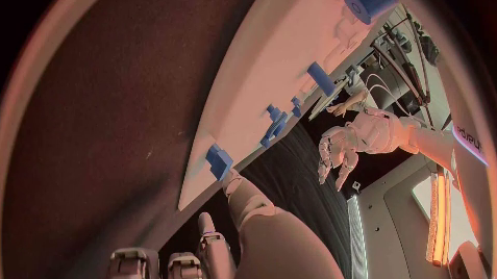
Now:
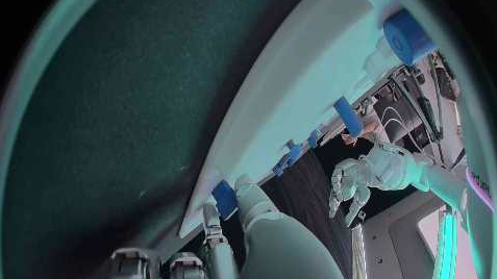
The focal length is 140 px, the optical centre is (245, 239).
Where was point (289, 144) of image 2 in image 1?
[269, 108]
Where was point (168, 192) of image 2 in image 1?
[166, 159]
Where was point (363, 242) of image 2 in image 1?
[359, 211]
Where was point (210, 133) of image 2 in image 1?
[199, 104]
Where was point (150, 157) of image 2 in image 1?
[154, 124]
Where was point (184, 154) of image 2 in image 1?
[179, 123]
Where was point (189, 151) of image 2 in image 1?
[183, 120]
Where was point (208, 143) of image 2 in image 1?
[198, 113]
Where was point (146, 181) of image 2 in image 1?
[149, 146]
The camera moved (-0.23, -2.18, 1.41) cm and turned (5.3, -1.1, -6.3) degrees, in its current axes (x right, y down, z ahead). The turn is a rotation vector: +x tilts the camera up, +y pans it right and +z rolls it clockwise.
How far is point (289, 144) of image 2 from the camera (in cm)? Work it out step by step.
Same point in image 1: (269, 108)
Lens distortion: too large to triangulate
Depth by eye: about 11.8 cm
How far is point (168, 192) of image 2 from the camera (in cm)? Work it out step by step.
Same point in image 1: (166, 159)
Lens distortion: too large to triangulate
Depth by eye: about 8.2 cm
